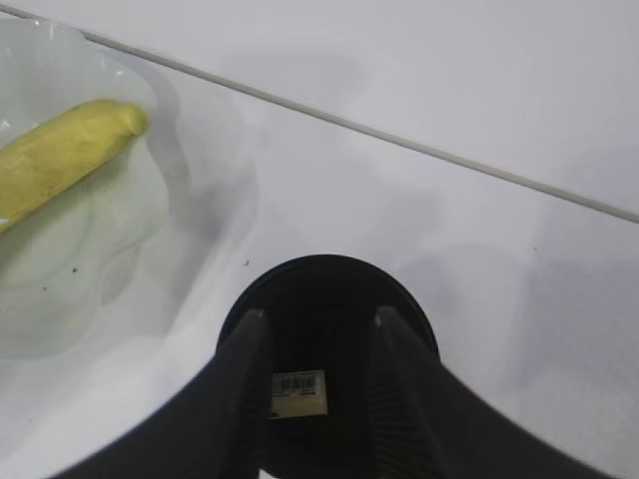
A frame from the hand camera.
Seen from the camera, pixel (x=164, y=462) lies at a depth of 2.4 in.
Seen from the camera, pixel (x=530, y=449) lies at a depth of 2.5 in.
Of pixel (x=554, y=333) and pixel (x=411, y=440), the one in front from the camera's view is pixel (x=411, y=440).
